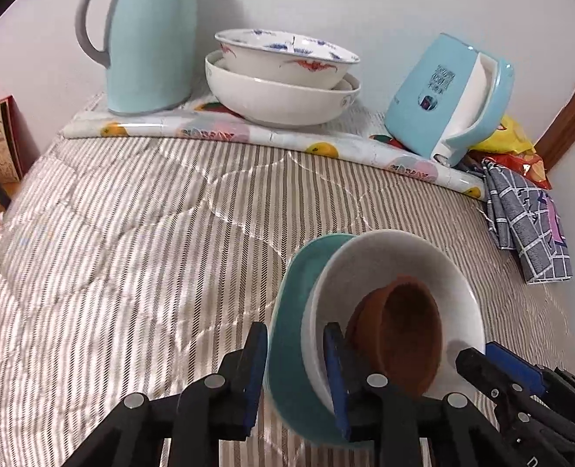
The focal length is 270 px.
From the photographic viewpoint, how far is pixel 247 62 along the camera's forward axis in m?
0.24

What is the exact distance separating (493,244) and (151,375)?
1.405 ft

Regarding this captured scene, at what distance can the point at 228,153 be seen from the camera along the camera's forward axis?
0.27 meters

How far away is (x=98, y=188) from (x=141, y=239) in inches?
3.42

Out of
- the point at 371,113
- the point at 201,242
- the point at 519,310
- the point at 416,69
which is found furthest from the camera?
the point at 371,113

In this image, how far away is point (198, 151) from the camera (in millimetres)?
267

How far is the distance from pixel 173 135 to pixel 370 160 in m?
0.23

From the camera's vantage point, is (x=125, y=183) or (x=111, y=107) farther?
(x=111, y=107)

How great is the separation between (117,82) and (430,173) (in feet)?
1.36

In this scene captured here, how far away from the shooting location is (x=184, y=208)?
0.732 feet

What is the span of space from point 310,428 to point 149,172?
0.26 meters

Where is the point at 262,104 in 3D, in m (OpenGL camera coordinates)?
(-0.026, 0.132, -0.249)

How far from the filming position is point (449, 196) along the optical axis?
1.092 feet

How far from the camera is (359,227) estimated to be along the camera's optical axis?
9.97 inches

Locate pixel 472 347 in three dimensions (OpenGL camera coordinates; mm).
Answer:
(110, -64, -120)

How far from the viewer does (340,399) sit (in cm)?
7.0

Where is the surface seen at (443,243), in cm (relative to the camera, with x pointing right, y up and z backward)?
(18.0, -0.7, -27.2)

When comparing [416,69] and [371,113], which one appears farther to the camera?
[371,113]

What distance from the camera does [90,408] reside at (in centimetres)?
11.5

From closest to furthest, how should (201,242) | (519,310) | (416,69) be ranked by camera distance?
(201,242), (519,310), (416,69)

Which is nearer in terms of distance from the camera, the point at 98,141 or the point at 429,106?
the point at 98,141

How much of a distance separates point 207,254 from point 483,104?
0.36m

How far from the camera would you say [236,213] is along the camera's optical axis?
9.12 inches
